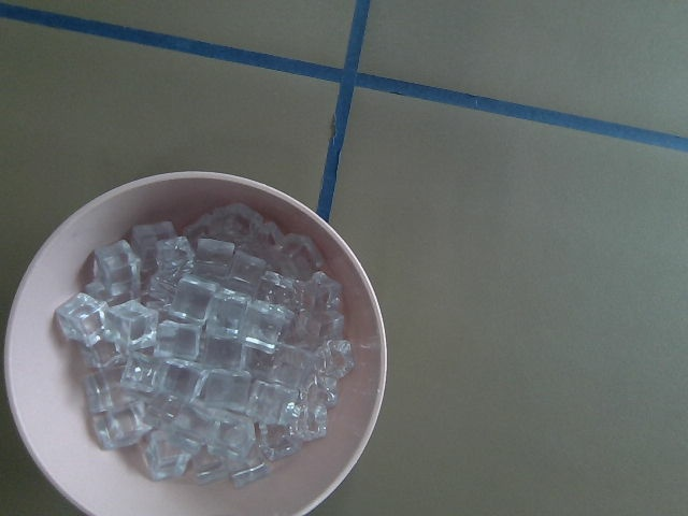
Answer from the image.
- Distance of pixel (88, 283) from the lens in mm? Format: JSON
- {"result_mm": 306}
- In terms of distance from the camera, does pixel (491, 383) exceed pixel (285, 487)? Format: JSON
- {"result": true}
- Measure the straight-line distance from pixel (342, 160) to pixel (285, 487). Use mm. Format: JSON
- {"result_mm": 222}
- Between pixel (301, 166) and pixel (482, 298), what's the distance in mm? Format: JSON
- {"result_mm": 164}
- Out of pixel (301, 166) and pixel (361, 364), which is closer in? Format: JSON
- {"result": "pixel (361, 364)"}
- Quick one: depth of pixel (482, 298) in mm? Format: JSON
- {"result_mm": 367}
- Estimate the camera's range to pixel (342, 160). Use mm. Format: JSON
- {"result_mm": 362}
